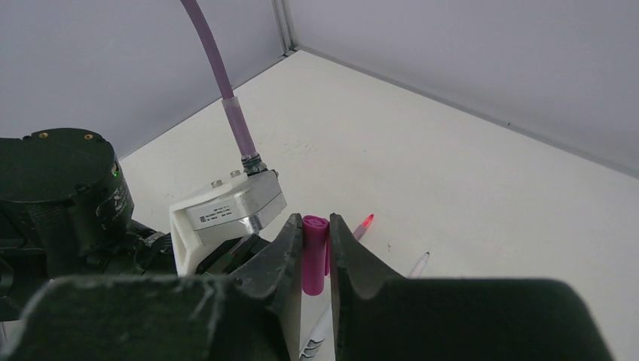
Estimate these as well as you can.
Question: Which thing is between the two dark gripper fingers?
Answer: A magenta cylindrical object is between the gripper fingers.

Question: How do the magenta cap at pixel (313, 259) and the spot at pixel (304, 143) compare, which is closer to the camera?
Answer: The magenta cap at pixel (313, 259)

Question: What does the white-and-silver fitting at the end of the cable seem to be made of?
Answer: It seems to be made of plastic and metal.

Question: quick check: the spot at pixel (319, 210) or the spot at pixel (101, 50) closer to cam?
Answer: The spot at pixel (319, 210)

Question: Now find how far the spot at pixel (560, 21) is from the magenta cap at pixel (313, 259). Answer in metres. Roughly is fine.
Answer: 0.46m

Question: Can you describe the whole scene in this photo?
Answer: Two dark gripper fingers hold a magenta cylindrical object above a pale, plain work surface with pen-like items on it. At the left is part of a black robot arm with a white fitting and a purple cable. Plain greyish walls surround the surface.

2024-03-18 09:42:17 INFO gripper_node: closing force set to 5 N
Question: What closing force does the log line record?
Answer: The log line records a closing force of 5 N.

